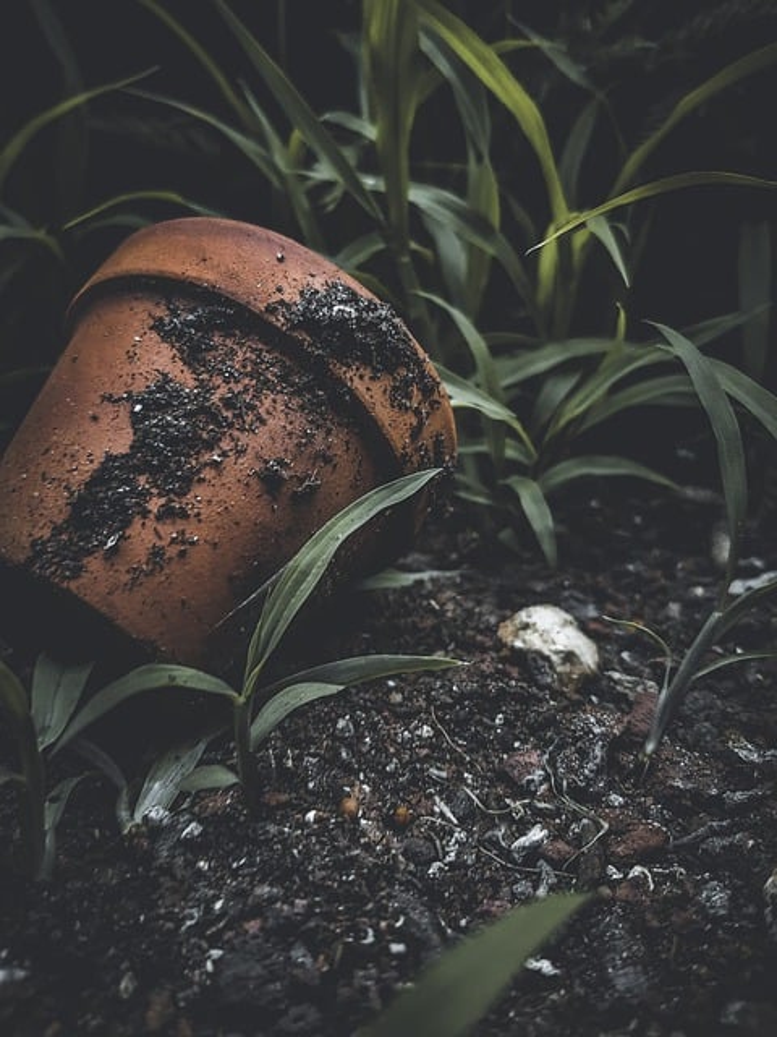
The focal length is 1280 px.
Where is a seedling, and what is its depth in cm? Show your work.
Location: (267, 637)
Edge pixels: (60, 741), (439, 472)
Size in the image = sqrt((439 - 60)^2 + (741 - 472)^2) = 465 px
Real size: about 12.1 cm
Depth = focal length * real size / size in the image = 1280 * 12.1 / 465 = 33.3 cm
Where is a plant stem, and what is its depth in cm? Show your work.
Location: (31, 799)
Edge pixels: (28, 716), (36, 879)
Size in the image = sqrt((36 - 28)^2 + (879 - 716)^2) = 163 px
Real size: about 3.9 cm
Depth = focal length * real size / size in the image = 1280 * 3.9 / 163 = 30.6 cm
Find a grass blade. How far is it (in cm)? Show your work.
Location: (719, 430)
Edge pixels: (674, 329), (732, 572)
Size in the image = sqrt((732 - 674)^2 + (572 - 329)^2) = 250 px
Real size: about 6.9 cm
Depth = focal length * real size / size in the image = 1280 * 6.9 / 250 = 35.3 cm
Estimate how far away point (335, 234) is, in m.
0.479
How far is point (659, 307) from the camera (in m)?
0.502
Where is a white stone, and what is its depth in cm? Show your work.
Location: (552, 642)
Edge pixels: (510, 616), (596, 671)
Size in the image = sqrt((596 - 510)^2 + (671 - 616)^2) = 102 px
Real size: about 3.1 cm
Depth = focal length * real size / size in the image = 1280 * 3.1 / 102 = 38.9 cm
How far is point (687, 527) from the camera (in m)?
0.464
